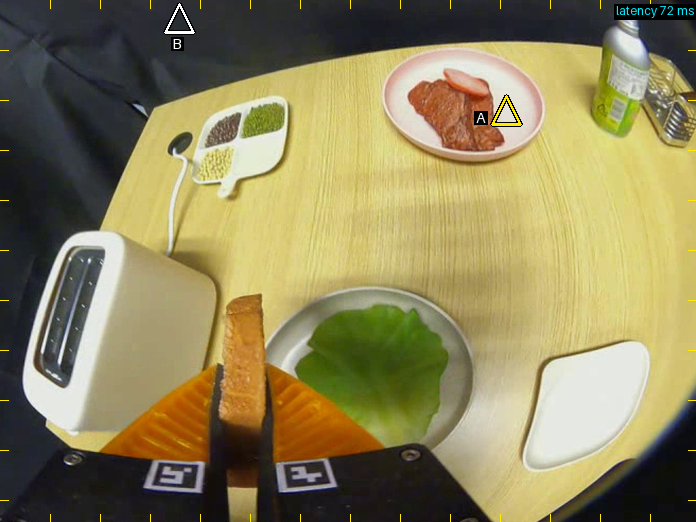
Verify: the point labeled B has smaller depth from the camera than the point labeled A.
no
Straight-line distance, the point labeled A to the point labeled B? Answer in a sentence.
My estimate is 645 mm.
